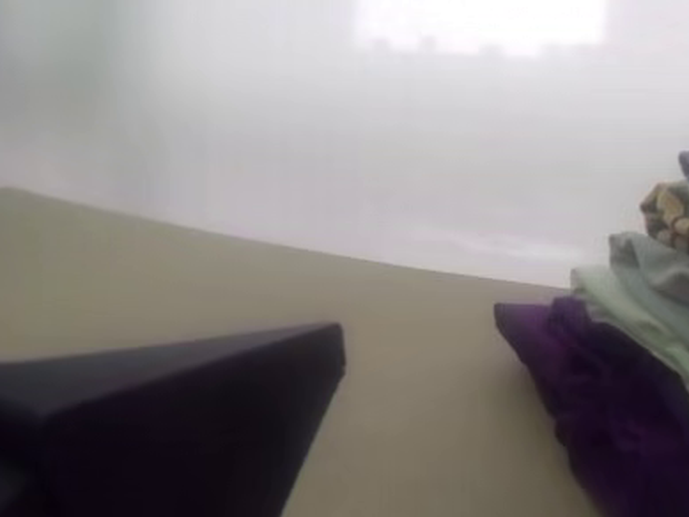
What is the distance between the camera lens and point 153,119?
87.0 centimetres

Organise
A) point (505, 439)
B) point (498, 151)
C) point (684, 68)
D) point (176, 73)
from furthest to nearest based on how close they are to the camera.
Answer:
point (176, 73)
point (498, 151)
point (684, 68)
point (505, 439)

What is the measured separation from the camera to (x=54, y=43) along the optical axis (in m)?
0.948

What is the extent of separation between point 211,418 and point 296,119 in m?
0.707

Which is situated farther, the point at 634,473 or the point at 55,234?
the point at 55,234

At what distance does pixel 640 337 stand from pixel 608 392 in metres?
0.035

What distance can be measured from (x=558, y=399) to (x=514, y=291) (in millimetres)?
219

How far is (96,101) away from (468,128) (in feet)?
2.052

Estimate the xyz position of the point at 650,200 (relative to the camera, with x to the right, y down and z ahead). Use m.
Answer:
(0.180, -0.033, 0.326)

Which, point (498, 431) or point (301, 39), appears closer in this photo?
point (498, 431)

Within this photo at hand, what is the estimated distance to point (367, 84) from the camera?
697 millimetres

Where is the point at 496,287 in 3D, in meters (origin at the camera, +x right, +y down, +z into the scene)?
(0.137, 0.027, 0.541)

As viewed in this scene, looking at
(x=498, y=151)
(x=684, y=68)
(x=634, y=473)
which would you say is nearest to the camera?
(x=634, y=473)

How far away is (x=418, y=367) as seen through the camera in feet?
1.360

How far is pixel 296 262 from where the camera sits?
60.7 centimetres

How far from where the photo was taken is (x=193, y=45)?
0.801 m

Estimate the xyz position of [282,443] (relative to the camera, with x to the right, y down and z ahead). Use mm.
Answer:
(-11, 28, 91)

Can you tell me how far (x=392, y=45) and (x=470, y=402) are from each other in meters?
0.450

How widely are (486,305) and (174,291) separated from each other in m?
0.277

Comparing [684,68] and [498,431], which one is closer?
[498,431]

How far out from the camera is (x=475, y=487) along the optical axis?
29.3cm

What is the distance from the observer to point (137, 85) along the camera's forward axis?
0.870 m

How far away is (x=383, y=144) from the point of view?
0.708 m
